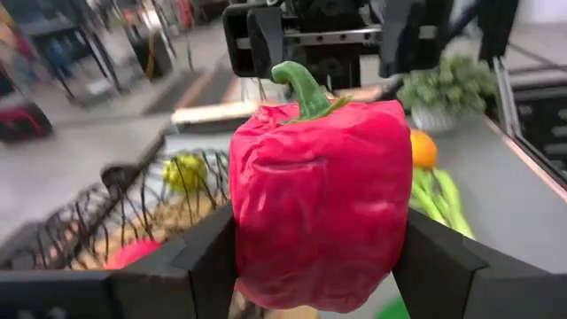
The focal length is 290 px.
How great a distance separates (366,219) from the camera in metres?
0.08

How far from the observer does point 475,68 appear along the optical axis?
1.550 feet

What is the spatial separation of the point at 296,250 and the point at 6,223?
2646 mm

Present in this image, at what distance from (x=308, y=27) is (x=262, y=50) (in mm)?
53

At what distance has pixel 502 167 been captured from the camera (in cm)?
44.2

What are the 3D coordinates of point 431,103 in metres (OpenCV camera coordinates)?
(0.252, -0.102, 0.493)

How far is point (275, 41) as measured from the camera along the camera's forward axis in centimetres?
21.7

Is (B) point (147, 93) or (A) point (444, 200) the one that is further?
(B) point (147, 93)

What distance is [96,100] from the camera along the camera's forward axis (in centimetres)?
348.3

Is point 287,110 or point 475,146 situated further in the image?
point 475,146

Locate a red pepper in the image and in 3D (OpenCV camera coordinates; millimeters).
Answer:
(320, 204), at (10, 12, 80)

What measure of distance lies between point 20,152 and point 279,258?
3.74m

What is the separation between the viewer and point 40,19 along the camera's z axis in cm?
300.2

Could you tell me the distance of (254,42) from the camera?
226 millimetres

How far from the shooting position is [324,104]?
0.10 meters

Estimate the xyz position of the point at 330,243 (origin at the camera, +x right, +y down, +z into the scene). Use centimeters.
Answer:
(1.3, 2.4, 8.3)

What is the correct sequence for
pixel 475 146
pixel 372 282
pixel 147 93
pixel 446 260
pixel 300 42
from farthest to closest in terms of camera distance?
pixel 147 93, pixel 475 146, pixel 300 42, pixel 372 282, pixel 446 260

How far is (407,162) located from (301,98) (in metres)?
0.04
